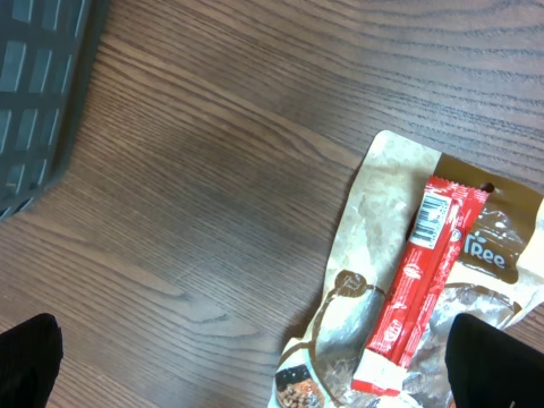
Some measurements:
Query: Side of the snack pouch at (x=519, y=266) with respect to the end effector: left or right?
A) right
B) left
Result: A)
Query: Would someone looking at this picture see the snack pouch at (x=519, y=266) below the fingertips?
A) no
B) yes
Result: A)
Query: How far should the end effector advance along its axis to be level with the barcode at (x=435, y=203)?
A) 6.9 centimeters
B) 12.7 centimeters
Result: B)
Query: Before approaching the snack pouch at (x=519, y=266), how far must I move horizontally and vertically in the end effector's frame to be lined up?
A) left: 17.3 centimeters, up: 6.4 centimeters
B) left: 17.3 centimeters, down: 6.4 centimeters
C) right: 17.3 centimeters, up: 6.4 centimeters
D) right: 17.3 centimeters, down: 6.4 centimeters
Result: D)
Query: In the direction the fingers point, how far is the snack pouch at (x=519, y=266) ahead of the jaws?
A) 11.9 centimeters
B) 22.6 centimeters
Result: A)
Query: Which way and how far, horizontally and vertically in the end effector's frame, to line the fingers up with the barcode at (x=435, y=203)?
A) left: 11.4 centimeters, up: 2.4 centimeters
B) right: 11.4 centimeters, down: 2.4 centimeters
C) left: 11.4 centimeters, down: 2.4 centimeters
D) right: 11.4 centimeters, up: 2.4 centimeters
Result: B)
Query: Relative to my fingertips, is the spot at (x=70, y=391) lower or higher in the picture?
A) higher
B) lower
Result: B)
